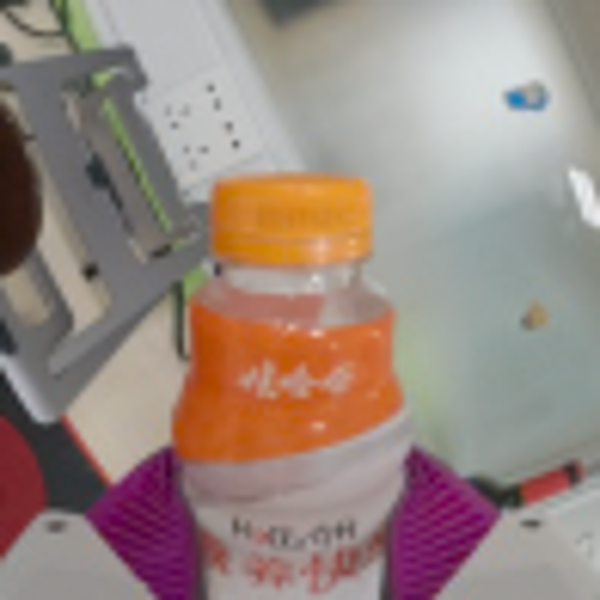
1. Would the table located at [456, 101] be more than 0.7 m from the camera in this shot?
no
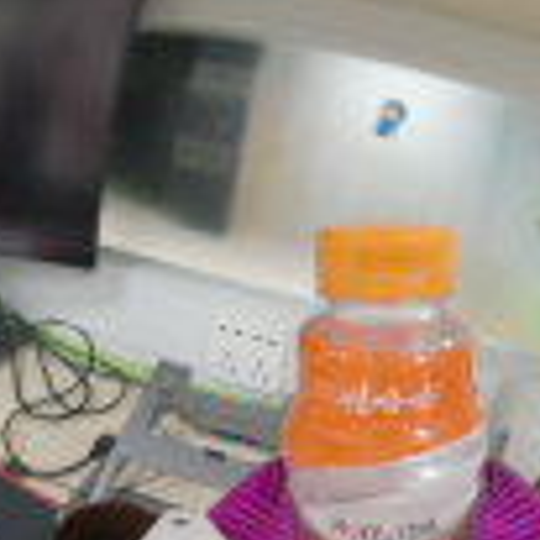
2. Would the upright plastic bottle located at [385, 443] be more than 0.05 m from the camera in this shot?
yes
